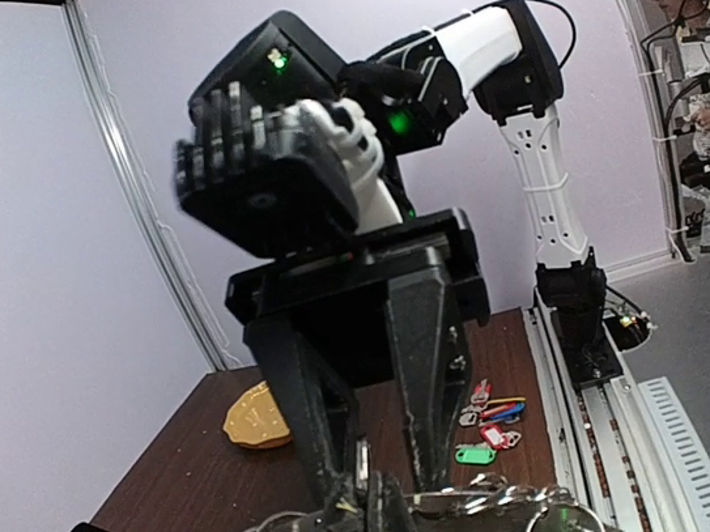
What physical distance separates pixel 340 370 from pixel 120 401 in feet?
2.369

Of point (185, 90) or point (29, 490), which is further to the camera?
point (185, 90)

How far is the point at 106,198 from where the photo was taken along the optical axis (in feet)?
2.687

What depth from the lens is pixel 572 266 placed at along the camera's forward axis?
484 mm

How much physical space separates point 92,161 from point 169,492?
66.5cm

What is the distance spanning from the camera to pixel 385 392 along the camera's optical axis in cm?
66.0

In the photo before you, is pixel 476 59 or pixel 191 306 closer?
pixel 476 59

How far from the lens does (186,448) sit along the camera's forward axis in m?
0.693

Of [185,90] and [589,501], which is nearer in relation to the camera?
[589,501]

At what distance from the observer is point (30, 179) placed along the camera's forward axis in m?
0.642

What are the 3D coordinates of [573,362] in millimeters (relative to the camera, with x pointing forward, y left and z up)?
(534, -294, -131)

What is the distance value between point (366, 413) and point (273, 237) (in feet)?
1.791

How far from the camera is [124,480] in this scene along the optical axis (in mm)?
647

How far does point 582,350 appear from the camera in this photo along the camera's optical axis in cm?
54.1

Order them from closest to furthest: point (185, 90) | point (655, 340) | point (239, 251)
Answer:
point (655, 340) < point (185, 90) < point (239, 251)

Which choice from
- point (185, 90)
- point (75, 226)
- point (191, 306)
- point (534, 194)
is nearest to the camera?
point (534, 194)

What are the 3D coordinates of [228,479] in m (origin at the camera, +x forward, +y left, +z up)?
(0.582, 0.189, -0.315)

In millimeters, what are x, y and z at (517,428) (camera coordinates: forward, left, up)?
(483, -195, -196)

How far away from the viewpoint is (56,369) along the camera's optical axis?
61.3 cm

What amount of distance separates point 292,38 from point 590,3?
2.105 feet

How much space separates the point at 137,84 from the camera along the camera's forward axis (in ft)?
2.619

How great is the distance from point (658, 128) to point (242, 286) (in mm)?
740

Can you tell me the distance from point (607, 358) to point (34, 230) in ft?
3.040
